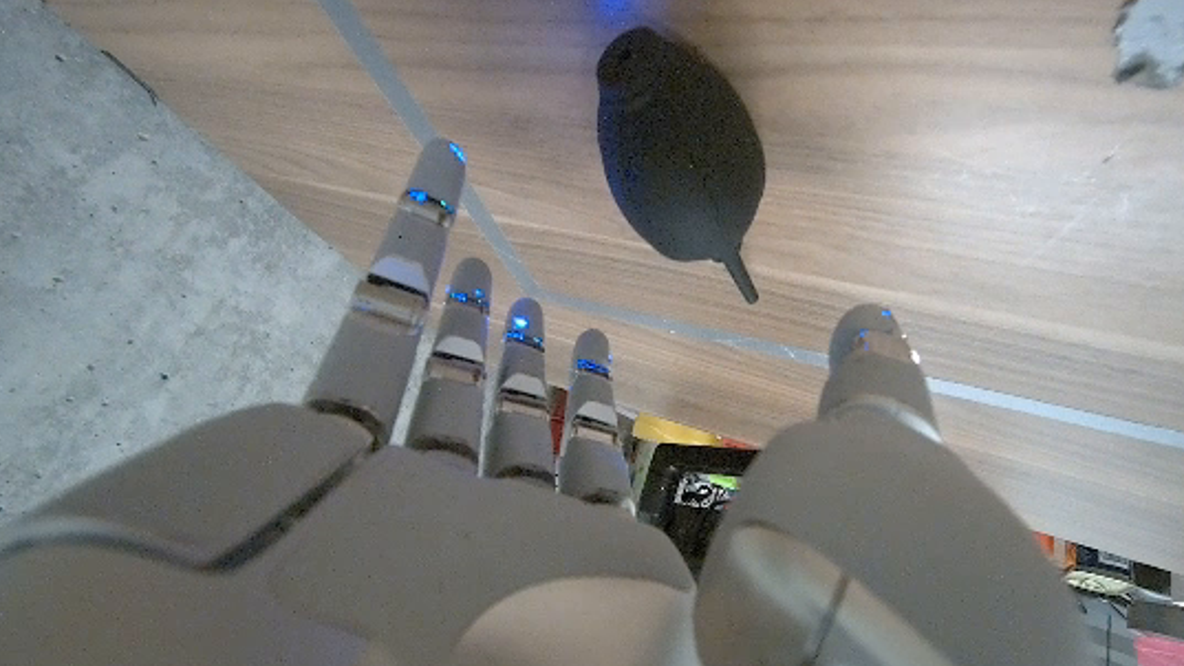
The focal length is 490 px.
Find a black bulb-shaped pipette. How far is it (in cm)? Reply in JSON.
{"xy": [682, 146], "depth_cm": 14.7}
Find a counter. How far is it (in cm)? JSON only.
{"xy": [988, 201], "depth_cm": 17.4}
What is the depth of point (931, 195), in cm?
17.9
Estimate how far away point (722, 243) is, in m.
0.18
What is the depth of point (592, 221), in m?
0.27
